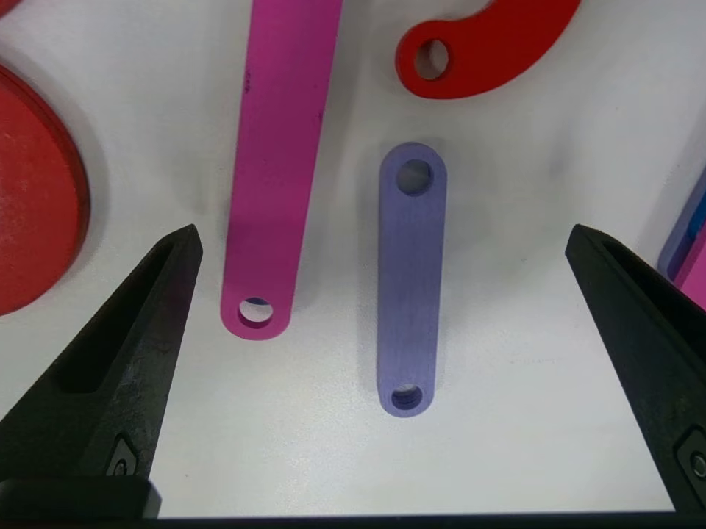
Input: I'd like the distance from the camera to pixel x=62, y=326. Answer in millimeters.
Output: Close to 140 mm.
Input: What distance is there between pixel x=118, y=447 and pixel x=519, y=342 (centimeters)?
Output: Estimated: 12.4 cm.
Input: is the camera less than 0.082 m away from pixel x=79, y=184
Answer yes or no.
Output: No.
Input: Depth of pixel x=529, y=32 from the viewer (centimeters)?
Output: Roughly 11.5 cm from the viewpoint.
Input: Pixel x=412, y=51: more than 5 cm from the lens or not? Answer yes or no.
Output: Yes.
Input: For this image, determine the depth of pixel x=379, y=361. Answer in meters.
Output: About 0.147 m.
